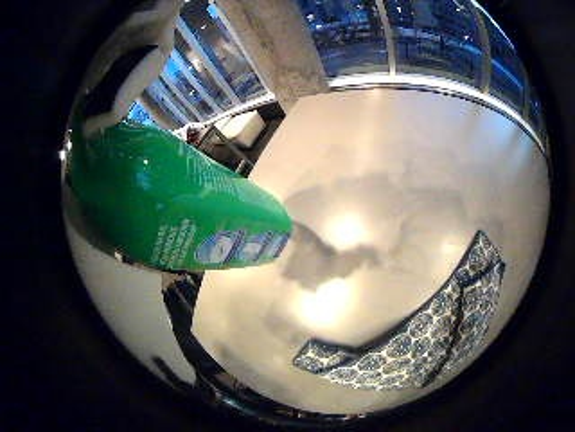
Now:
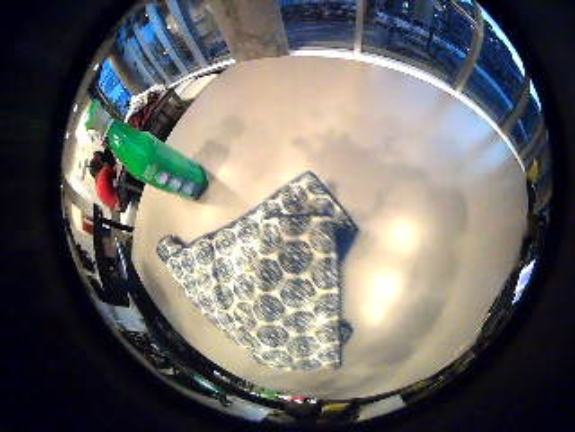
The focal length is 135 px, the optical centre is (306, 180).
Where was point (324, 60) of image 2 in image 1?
[415, 93]
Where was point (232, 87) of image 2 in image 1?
[328, 124]
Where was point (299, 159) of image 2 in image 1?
[468, 219]
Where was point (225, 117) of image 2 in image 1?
[350, 168]
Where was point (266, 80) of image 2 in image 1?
[375, 117]
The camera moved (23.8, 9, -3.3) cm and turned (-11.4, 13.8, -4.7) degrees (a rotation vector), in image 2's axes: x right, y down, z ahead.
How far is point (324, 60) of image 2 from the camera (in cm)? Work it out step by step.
In image 1: (415, 93)
Lens distortion: too large to triangulate
Depth ≈ 35.7 cm
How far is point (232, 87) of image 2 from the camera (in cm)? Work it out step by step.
In image 1: (328, 124)
Lens distortion: too large to triangulate
Depth ≈ 35.6 cm
